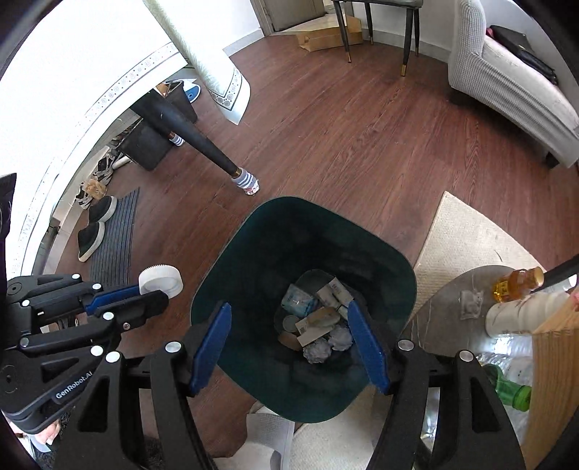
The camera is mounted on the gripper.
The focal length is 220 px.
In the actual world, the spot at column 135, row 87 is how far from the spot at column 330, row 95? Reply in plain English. That's roughly 0.774 m.
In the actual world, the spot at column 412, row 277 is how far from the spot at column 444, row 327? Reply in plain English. That's roughly 0.196 m.
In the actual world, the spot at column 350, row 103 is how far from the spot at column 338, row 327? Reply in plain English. That's roughly 0.774 m.
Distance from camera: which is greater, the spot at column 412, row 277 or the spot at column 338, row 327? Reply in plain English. The spot at column 338, row 327 is further away.
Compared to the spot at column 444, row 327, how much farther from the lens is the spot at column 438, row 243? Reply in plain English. About 0.169 m further away.
